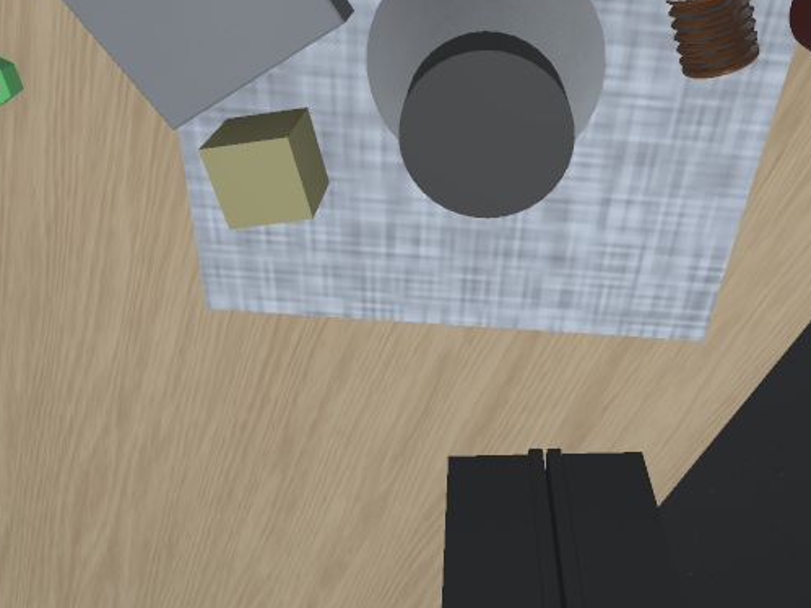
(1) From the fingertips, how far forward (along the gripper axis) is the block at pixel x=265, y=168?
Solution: 14.2 cm.
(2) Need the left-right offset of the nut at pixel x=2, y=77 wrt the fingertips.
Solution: 17.6 cm left.
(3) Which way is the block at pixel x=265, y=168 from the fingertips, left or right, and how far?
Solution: 8.3 cm left.
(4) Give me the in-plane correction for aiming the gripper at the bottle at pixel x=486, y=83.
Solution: 0.9 cm left, then 5.6 cm up.
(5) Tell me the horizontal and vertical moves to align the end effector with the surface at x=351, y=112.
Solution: 5.7 cm left, then 0.6 cm up.
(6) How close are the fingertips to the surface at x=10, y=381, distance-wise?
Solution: 31.7 cm.
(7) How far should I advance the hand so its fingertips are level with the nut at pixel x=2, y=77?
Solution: 16.6 cm.
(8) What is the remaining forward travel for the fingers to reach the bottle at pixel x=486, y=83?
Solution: 3.0 cm.
